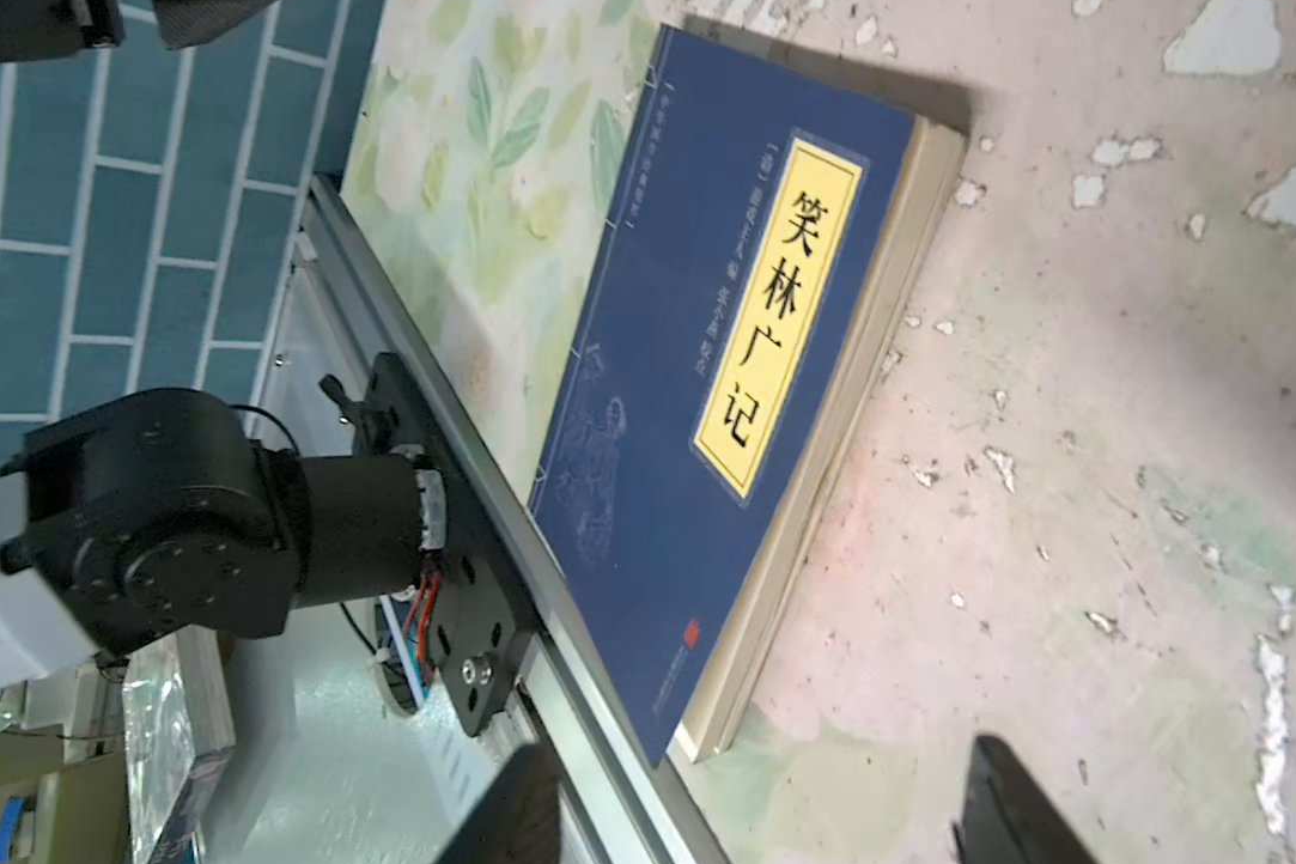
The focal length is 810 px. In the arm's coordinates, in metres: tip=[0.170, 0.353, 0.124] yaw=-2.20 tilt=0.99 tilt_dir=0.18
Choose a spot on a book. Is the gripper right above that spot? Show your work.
Book: pixel (735, 365)
Going straight down, the gripper lands at: (1130, 633)
Error right in the image: about -0.102 m
Error up in the image: about 0.058 m
Image right, in the arm's axes = (cos(yaw), sin(yaw)) = (cos(-2.20), sin(-2.20)) = (-0.589, -0.808)
Image up, in the arm's axes = (-sin(yaw), cos(yaw)) = (0.808, -0.589)
Move = error right * image right + error up * image up = -0.102 * (-0.589, -0.808) + 0.058 * (0.808, -0.589) = (0.107, 0.048) m
Goal = tip + move = (0.170, 0.353) + (0.107, 0.048) = (0.277, 0.401) m
Distance to move = sqrt(0.107^2 + 0.048^2) = 0.117 m
Lined up (within 0.02 m)? 0.117 >= 0.02, so no
